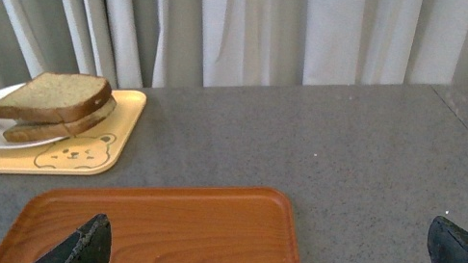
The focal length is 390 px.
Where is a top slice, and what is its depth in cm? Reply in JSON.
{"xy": [57, 97], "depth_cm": 53.8}
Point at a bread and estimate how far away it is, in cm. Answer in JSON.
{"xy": [27, 131], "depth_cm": 52.7}
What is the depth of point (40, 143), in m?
0.54
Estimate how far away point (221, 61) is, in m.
0.68
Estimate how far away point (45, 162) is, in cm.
53.3
